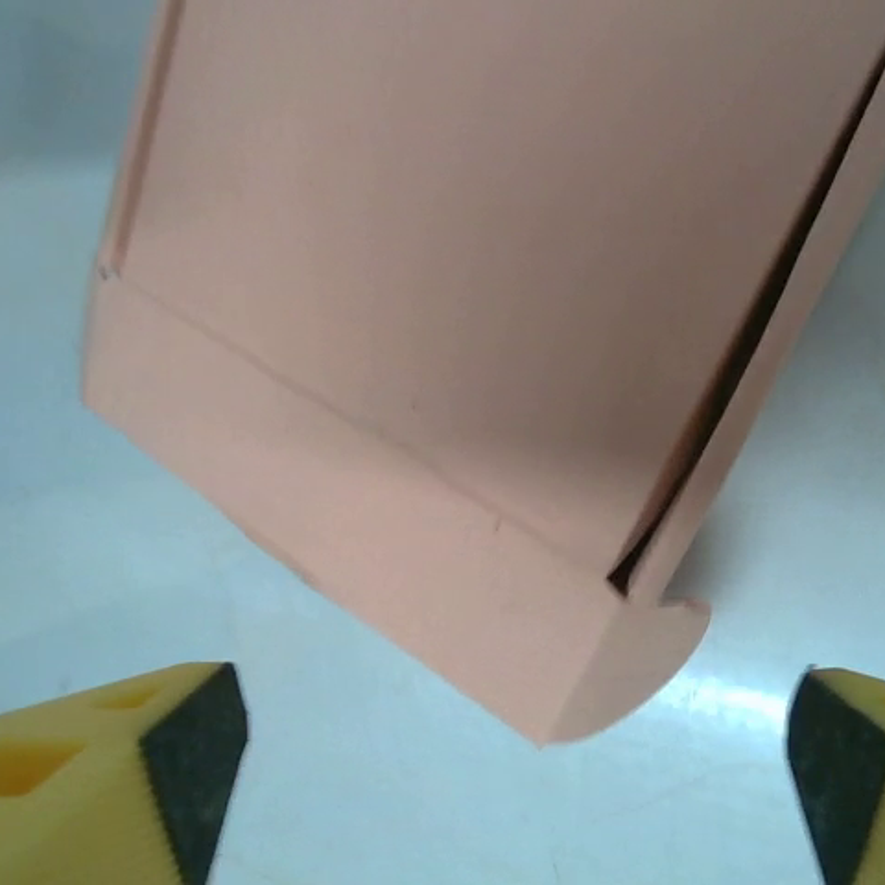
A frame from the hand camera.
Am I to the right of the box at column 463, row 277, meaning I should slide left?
yes
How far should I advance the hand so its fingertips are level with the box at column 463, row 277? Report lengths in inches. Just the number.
2.6
